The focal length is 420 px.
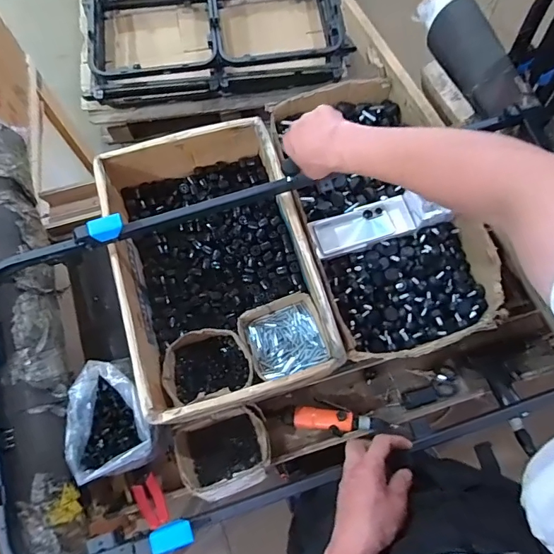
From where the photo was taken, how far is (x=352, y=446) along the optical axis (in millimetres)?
584

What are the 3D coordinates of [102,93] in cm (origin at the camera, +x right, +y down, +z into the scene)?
(-68.9, -72.6, 166.3)

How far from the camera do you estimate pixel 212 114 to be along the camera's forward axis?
1764 mm

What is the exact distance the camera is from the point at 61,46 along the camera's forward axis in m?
2.150

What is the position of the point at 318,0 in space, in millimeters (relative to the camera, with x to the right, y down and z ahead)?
(188, -1258, 1911)

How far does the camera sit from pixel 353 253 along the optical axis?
873 mm

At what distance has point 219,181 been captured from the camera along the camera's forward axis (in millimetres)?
927

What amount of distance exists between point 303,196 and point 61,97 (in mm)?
1814

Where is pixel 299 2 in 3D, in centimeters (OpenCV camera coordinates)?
(10.4, -124.0, 189.8)

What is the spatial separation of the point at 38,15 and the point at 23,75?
4.701ft

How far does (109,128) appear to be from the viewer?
175.6 cm

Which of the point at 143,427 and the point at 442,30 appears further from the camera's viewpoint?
the point at 442,30

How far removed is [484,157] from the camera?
398 mm

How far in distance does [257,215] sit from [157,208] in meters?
0.234

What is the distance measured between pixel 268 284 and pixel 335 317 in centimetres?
18.3

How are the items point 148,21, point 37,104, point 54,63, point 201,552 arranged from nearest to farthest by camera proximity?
point 37,104, point 201,552, point 148,21, point 54,63

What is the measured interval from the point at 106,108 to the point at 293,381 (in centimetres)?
150.3

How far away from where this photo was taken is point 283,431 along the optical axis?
2.797 feet

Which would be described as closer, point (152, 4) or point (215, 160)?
point (215, 160)

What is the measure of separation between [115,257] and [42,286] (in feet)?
0.469

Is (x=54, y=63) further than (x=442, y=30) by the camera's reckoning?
Yes

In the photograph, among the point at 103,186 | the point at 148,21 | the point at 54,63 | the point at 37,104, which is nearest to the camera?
the point at 103,186

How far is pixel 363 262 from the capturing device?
0.872 meters
